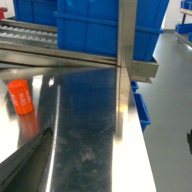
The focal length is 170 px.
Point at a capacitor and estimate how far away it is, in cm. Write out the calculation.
Location: (20, 97)
Opposite edges: (15, 79), (27, 114)
Size in pixels = √((27 - 15)² + (114 - 79)²) = 37 px
True size ≈ 9.4 cm
Depth = focal length × true size / size in pixels = 170 × 9.4 / 37 = 43.2 cm
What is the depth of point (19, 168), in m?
0.072
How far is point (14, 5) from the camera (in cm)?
111.3
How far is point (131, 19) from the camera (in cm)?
63.4
